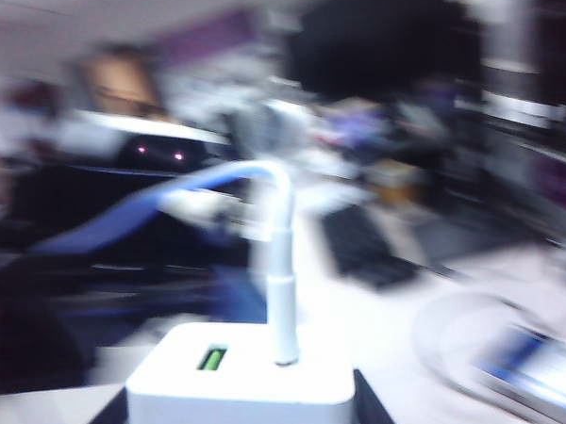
Seen from the camera, the spot at (x=511, y=277) lies at a depth of 68.9 cm.
Seen from the camera, the spot at (x=266, y=152) lies at a depth of 146.0 cm.
Seen from the camera, the spot at (x=508, y=64) lies at a depth of 76.7 cm.
